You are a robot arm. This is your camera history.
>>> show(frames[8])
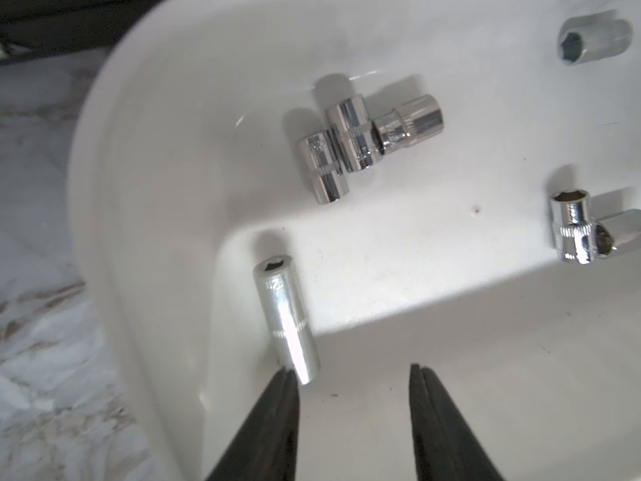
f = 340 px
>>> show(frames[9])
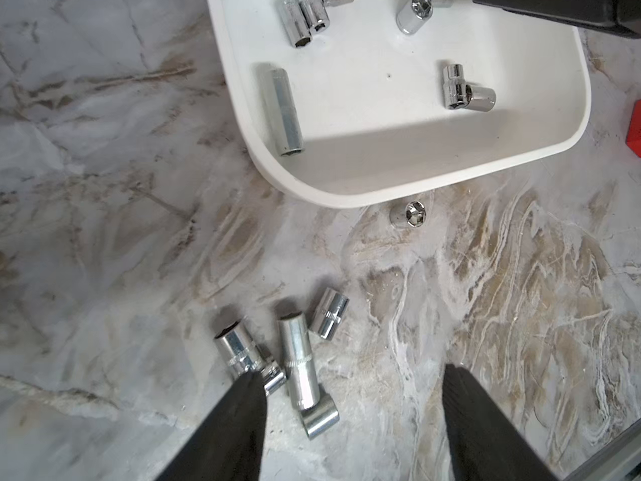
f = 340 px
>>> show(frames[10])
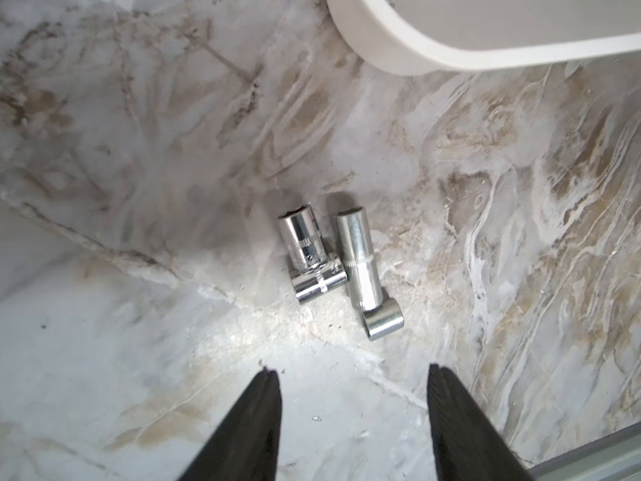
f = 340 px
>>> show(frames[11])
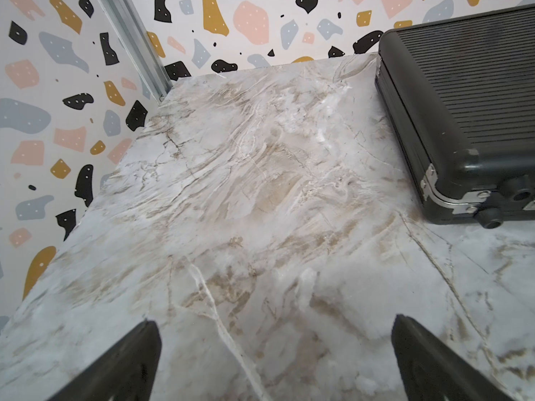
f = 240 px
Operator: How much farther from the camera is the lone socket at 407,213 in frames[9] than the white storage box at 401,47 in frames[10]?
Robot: 11.5 centimetres
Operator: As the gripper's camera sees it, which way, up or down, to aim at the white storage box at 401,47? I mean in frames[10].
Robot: Up
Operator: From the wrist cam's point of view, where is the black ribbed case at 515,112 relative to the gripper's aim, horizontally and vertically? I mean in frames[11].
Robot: Right by 15.1 centimetres / up by 6.2 centimetres
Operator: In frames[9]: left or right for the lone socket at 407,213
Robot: Right
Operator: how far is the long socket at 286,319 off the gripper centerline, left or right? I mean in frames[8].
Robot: Left by 2.8 centimetres
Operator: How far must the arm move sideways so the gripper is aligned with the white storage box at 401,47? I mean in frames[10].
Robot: Right by 1.5 centimetres
